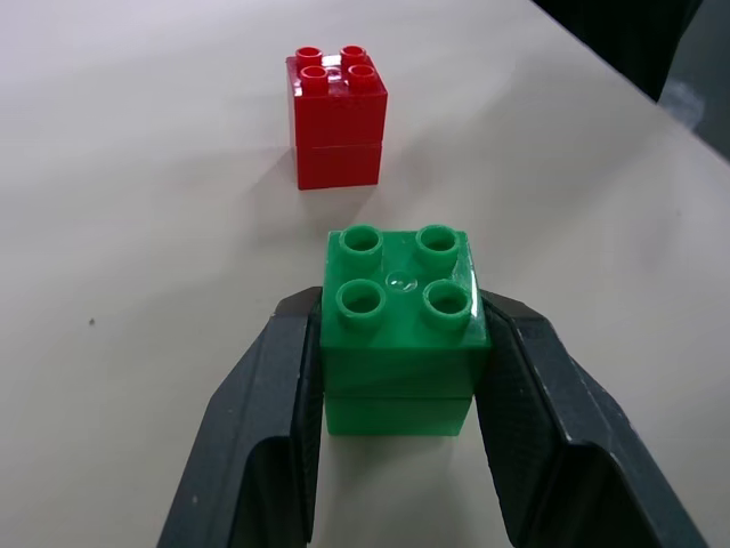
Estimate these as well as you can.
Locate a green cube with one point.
x=403, y=324
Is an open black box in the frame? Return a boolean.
False
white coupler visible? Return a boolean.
False
